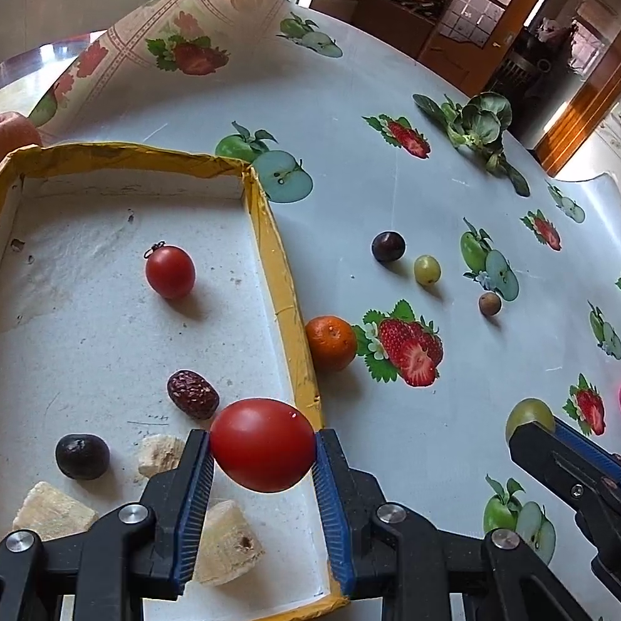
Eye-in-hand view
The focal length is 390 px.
If the image were mirrored left-to-right, which side would the apple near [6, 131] be on relative to the red cherry tomato near [260, 440], right or left?
=> Right.
Is the apple most distant from the right or left edge of the photo?
=> Right.
Sorting objects by depth in ascending order, with depth measured from the camera, which comes first, the apple or the red cherry tomato near [260, 440]?
=> The red cherry tomato.
Would it be a mistake to say the red cherry tomato near [260, 440] is farther from the camera than the apple?
=> Yes.
If the photo were rotated 90 degrees clockwise, which would be further right: the apple or the red cherry tomato near [260, 440]?
=> The apple.
